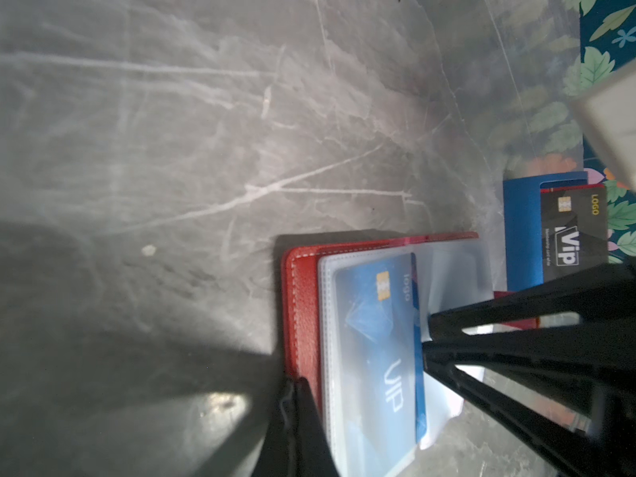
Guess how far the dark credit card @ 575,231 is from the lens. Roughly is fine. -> Approx. 230 mm
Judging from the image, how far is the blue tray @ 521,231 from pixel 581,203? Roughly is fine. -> Approx. 47 mm
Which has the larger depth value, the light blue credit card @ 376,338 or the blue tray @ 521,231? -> The blue tray
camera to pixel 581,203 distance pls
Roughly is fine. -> Approx. 229 mm
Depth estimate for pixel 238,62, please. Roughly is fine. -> Approx. 85 mm
